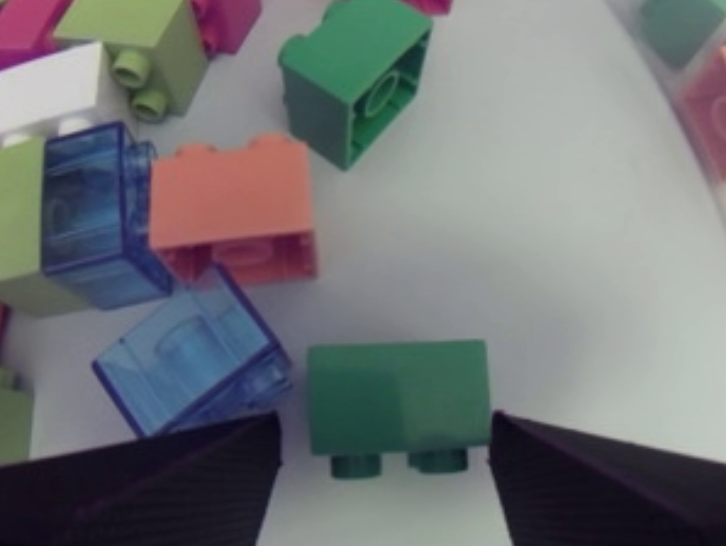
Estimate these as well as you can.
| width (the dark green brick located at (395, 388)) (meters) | 0.022 |
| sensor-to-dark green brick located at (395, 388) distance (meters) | 0.109 |
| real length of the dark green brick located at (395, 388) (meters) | 0.037 |
